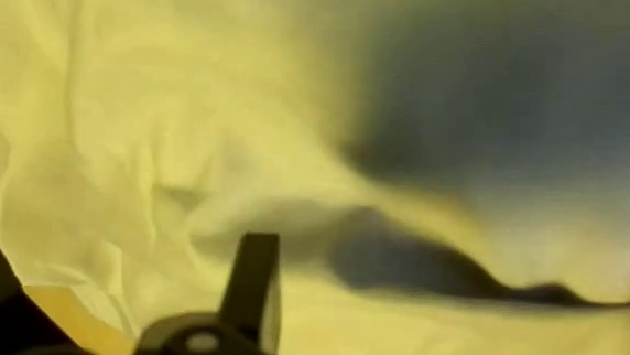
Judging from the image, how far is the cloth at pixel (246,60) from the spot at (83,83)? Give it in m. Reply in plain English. In the real scene, the cloth at pixel (246,60) and the spot at (83,83) are separated by 0.058 m, point to point.
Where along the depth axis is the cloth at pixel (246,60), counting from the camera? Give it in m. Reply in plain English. The cloth at pixel (246,60) appears at a camera distance of 0.182 m.
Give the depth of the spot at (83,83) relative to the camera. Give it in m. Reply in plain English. From where the picture was taken, the spot at (83,83) is about 0.217 m away.
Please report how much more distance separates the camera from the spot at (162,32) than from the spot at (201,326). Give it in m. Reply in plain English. In this image, the spot at (162,32) is behind the spot at (201,326) by roughly 0.071 m.
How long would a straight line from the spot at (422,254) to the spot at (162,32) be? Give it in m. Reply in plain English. distance from the spot at (422,254) to the spot at (162,32) is roughly 0.081 m
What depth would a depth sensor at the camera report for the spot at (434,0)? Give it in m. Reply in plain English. The spot at (434,0) appears at a camera distance of 0.156 m.
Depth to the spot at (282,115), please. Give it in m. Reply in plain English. Seen from the camera, the spot at (282,115) lies at a depth of 0.187 m.
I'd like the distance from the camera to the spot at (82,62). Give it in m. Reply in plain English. Measured from the camera, the spot at (82,62) is 0.211 m away.
